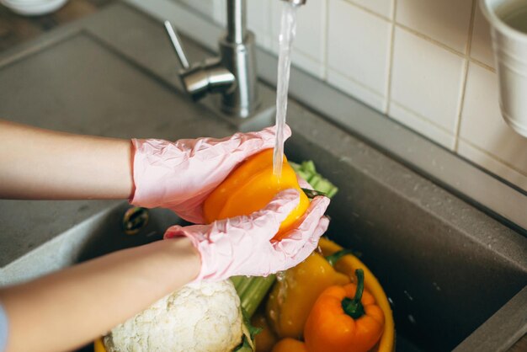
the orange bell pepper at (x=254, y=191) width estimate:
9.5 cm.
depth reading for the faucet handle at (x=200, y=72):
128.5 cm.
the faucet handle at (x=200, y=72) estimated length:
11.8 cm.
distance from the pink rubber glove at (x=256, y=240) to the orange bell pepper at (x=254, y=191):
8.5 cm.
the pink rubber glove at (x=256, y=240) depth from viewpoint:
103.1 cm.
